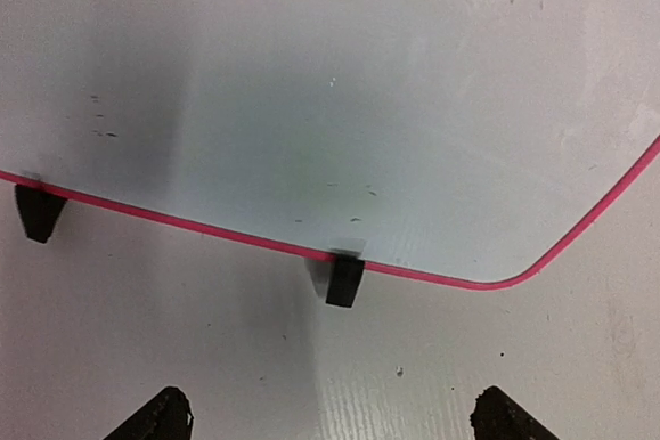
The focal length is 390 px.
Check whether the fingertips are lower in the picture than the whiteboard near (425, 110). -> yes
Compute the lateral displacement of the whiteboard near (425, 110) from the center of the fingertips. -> right by 28 mm
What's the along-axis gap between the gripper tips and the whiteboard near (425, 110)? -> ~59 mm
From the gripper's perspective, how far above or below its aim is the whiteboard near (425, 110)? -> up by 65 mm
